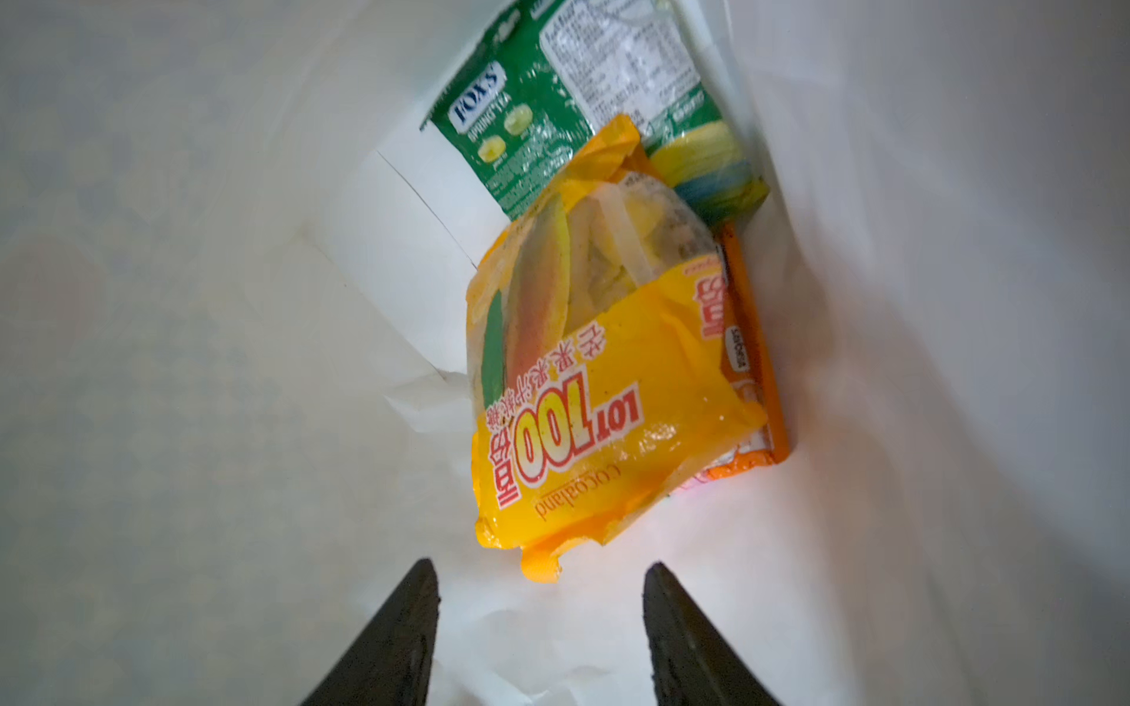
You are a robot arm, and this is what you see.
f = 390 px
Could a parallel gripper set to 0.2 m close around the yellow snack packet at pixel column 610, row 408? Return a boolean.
true

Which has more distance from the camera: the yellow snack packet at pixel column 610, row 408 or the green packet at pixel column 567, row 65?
the green packet

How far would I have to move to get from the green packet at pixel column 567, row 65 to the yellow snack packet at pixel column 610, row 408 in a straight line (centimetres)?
15.5 cm

